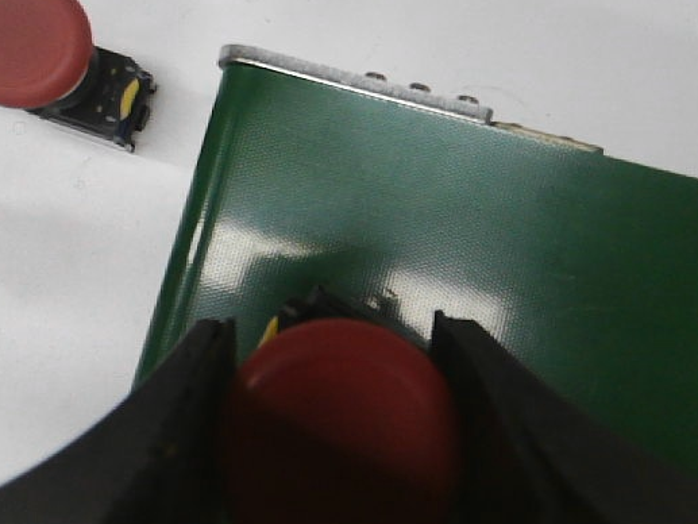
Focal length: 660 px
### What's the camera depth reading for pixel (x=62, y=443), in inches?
9.8

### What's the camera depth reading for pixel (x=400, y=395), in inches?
4.0

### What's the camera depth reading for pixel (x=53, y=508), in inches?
2.6

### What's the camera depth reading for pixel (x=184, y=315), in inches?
7.3

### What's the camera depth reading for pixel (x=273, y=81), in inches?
7.3

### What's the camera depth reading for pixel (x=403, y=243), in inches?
7.3

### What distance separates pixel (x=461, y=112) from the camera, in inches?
7.4

